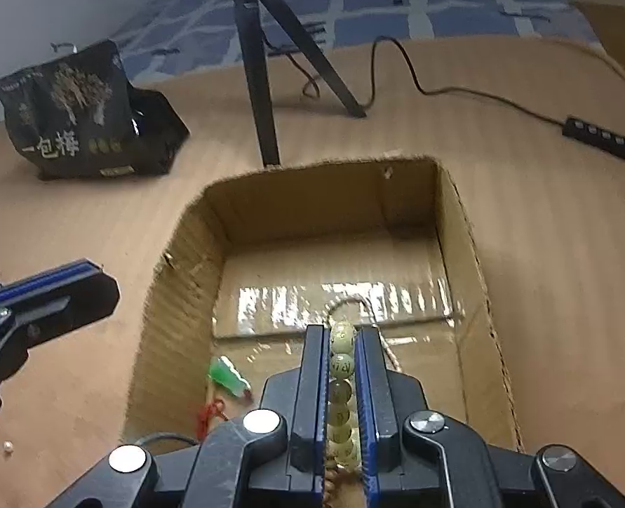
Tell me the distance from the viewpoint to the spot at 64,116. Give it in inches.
15.8
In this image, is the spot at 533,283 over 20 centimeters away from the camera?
yes
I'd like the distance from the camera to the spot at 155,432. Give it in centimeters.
20.6
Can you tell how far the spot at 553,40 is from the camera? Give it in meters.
0.440
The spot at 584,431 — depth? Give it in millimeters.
192
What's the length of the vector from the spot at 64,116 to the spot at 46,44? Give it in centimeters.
52.5
